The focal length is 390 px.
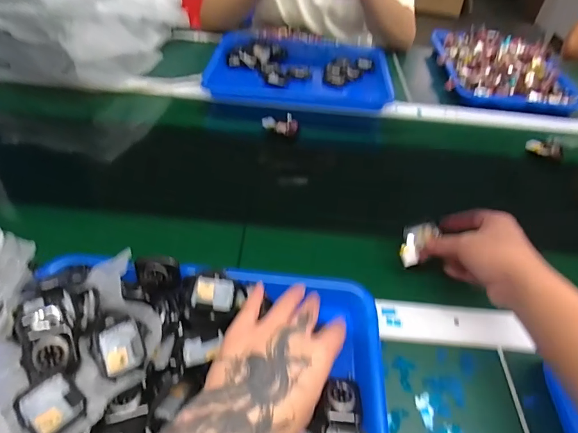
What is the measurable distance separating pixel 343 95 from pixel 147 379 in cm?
56.6

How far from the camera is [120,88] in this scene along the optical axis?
675mm

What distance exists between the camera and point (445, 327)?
1.340 ft

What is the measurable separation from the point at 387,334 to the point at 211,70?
512 mm

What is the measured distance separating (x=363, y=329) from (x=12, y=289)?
0.320 metres

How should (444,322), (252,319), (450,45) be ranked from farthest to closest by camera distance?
(450,45)
(444,322)
(252,319)

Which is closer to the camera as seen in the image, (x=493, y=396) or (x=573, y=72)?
(x=493, y=396)

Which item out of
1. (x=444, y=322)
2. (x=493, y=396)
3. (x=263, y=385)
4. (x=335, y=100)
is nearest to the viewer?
(x=263, y=385)

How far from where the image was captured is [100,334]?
0.329 metres

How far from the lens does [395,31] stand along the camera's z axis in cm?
81.8

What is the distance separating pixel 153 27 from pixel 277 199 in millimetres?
531

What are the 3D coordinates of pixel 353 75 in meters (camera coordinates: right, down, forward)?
(0.121, -0.264, 0.735)

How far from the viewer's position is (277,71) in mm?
722

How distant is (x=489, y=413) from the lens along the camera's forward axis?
35.0 cm

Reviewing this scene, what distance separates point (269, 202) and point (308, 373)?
2.900 ft

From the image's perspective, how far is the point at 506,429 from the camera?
0.343m

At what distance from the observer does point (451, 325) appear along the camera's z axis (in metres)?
0.409

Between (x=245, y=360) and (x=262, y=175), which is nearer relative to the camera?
(x=245, y=360)

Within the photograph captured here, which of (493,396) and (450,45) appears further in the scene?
(450,45)

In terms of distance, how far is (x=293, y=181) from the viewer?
42.19 inches

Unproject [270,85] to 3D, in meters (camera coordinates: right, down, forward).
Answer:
(-0.033, -0.237, 0.710)

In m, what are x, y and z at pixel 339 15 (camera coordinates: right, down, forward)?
(0.123, -0.484, 0.946)

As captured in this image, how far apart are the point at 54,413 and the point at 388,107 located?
2.122 feet
